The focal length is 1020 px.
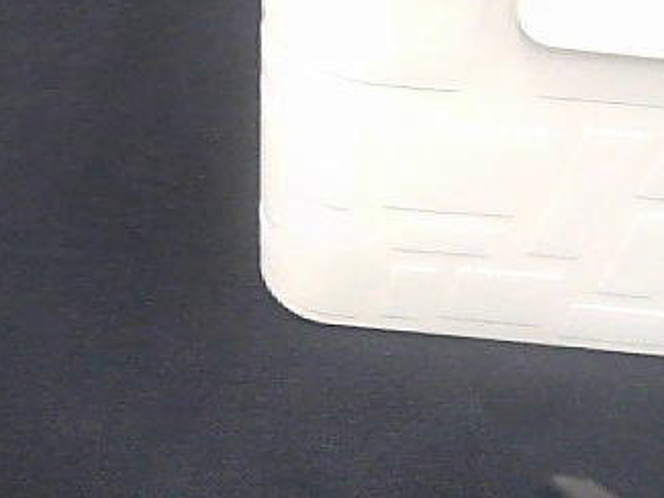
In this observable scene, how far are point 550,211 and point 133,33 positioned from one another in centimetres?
28.2

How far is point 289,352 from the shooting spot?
43.8cm

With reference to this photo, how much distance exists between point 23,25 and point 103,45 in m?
0.05

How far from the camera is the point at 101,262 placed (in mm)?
455

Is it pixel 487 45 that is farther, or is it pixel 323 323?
pixel 323 323

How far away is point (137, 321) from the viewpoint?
43.7cm

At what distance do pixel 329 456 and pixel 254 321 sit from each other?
7.2 centimetres

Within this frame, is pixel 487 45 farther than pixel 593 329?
No

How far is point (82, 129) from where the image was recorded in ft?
1.67

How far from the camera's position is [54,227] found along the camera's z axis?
46.4cm

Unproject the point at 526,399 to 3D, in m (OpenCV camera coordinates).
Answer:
(0.081, 0.063, 0.440)

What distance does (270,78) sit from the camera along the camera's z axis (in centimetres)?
35.2

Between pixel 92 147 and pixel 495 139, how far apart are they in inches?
9.02

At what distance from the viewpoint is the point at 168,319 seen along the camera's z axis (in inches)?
17.34

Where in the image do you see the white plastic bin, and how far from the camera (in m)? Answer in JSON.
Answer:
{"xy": [530, 180], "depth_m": 0.368}

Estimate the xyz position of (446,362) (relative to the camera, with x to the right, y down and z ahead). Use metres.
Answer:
(0.049, 0.049, 0.447)

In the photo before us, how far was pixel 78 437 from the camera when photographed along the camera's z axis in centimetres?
39.5
